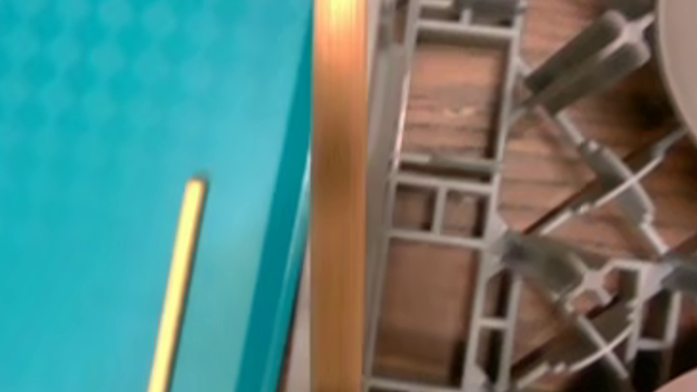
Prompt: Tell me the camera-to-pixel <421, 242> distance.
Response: 21.5 cm

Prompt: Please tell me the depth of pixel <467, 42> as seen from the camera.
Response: 22.0 cm

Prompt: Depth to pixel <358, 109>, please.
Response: 8.1 cm

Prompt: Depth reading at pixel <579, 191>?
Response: 22.3 cm

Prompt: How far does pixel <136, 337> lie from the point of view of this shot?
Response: 23.3 cm

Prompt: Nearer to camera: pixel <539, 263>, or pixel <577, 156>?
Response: Pixel <539, 263>

